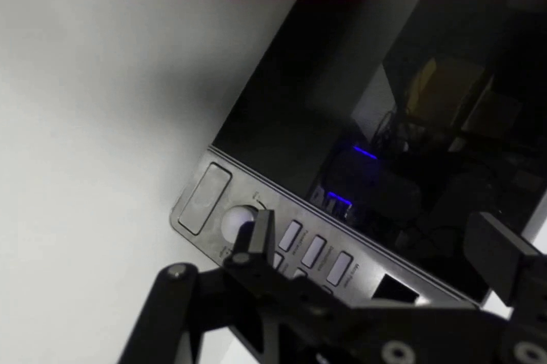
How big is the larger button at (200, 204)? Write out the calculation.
Actual size ≈ 5.8 cm
Edge pixels: (187, 228), (221, 168)
Apparent size = sqrt((221 - 187)^2 + (228 - 168)^2) = 69 px
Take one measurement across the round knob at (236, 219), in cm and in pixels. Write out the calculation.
Actual size ≈ 2.9 cm
Edge pixels: (222, 235), (248, 206)
Apparent size = sqrt((248 - 222)^2 + (235 - 206)^2) = 39 px
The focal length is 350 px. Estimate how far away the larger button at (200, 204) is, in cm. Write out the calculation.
Depth = focal length * actual size / apparent size = 350 * 5.8 / 69 = 29.4 cm
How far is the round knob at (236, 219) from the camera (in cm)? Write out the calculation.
Depth = focal length * actual size / apparent size = 350 * 2.9 / 39 = 26.0 cm
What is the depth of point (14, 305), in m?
0.245
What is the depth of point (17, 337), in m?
0.258
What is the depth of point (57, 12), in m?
0.187
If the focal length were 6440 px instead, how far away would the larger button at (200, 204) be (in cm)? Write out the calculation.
Depth = focal length * actual size / apparent size = 6440 * 5.8 / 69 = 541.3 cm
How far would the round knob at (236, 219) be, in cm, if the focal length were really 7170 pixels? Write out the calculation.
Depth = focal length * actual size / apparent size = 7170 * 2.9 / 39 = 533.2 cm
